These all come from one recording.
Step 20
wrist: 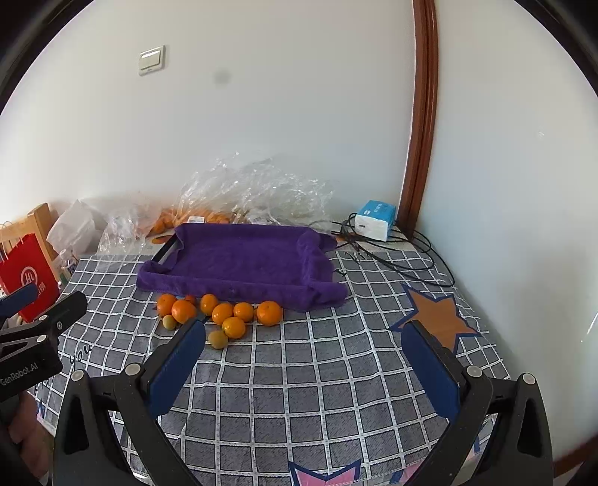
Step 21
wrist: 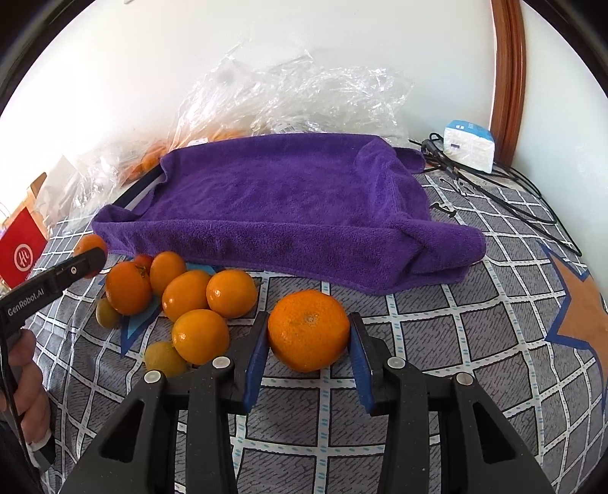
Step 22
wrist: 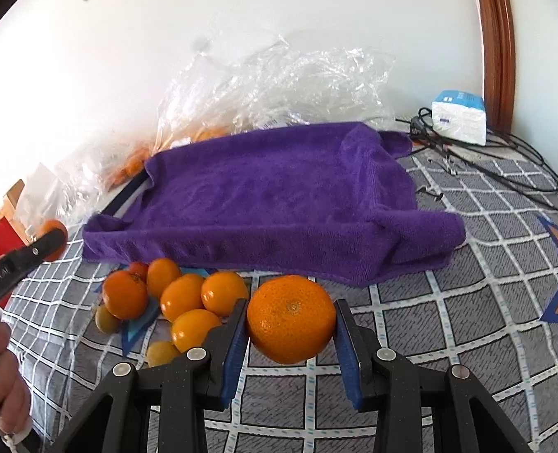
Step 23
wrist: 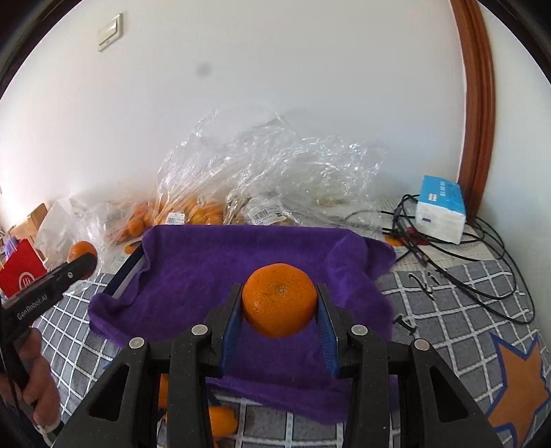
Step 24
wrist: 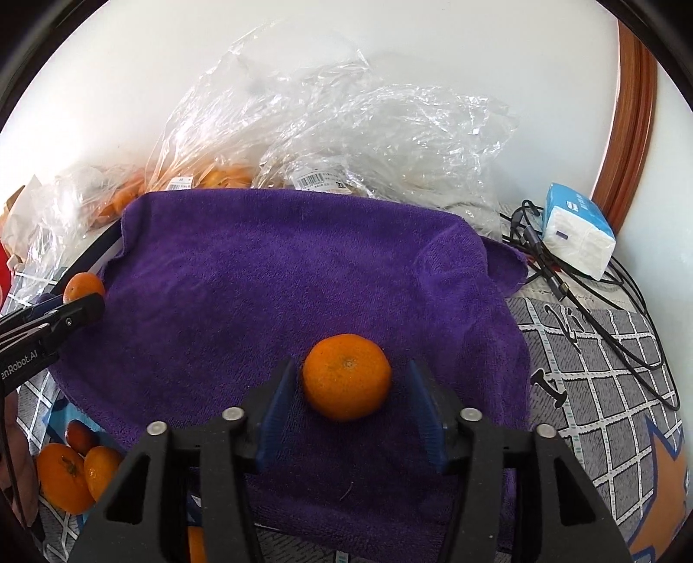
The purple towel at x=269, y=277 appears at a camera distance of 17.8cm.
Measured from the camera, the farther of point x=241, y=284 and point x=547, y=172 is point x=547, y=172.
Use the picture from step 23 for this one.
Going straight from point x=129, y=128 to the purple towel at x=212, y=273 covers 40.8cm.
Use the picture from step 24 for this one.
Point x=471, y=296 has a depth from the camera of 13.5cm.
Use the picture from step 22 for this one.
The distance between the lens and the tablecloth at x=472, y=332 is 11.0cm.
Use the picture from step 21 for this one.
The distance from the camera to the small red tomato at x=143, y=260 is 16.4cm.
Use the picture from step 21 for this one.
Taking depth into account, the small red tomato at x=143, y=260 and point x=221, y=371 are 15.0cm apart.
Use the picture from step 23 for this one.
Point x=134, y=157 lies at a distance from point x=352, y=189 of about 49.1cm.
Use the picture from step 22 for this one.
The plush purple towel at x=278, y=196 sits 25.8cm from the camera.
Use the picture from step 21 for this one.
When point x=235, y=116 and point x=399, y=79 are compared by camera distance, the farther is point x=235, y=116.
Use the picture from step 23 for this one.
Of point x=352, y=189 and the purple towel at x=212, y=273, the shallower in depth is the purple towel at x=212, y=273.
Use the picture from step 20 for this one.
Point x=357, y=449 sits 18.6cm from the camera.
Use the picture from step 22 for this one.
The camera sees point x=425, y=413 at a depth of 8.6cm.
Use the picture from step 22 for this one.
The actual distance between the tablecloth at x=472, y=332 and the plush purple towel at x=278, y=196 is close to 21.0cm.
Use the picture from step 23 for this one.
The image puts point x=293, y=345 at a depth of 18.3cm.
